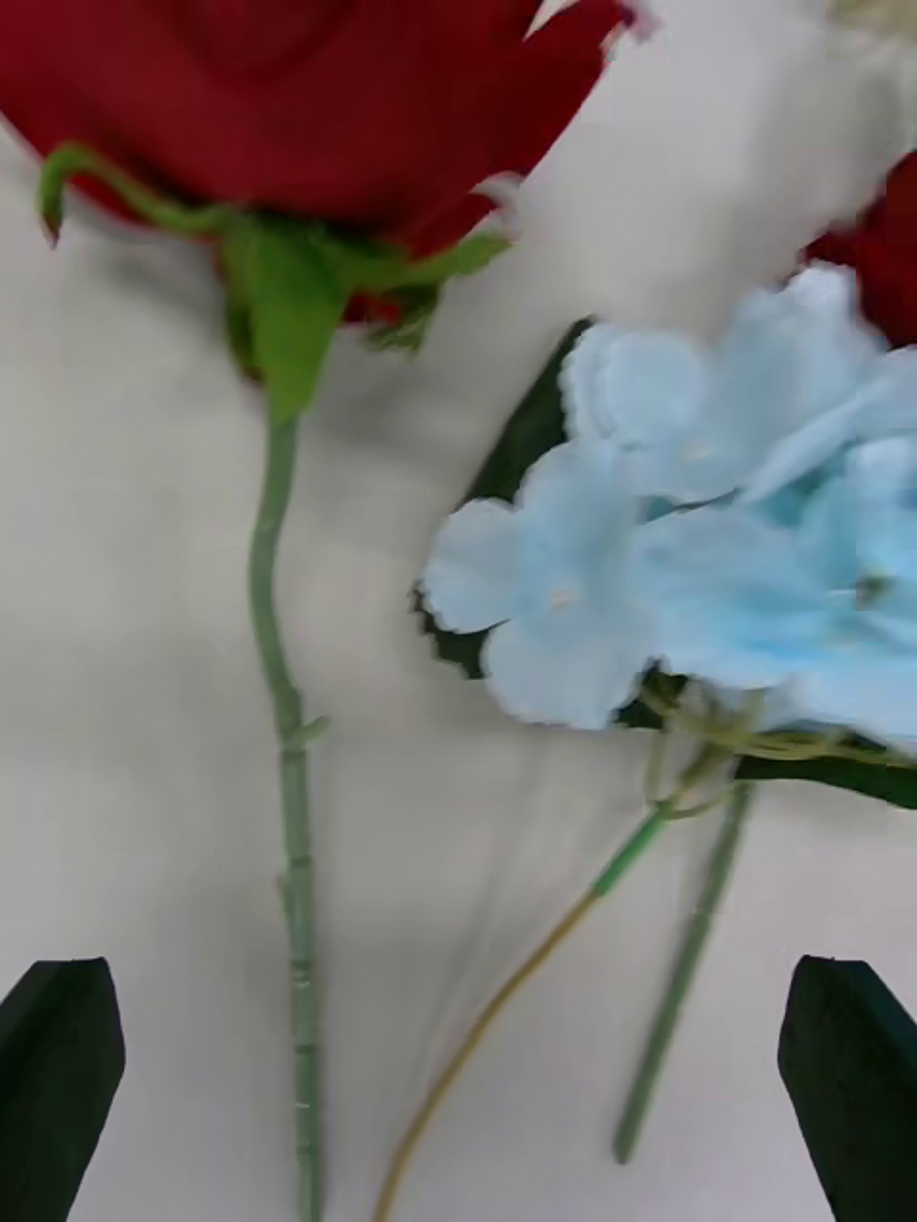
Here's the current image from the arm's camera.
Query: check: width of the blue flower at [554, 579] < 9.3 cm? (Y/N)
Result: Y
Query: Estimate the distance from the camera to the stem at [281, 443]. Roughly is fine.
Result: 13 cm
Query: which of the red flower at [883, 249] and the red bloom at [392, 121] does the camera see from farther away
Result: the red flower
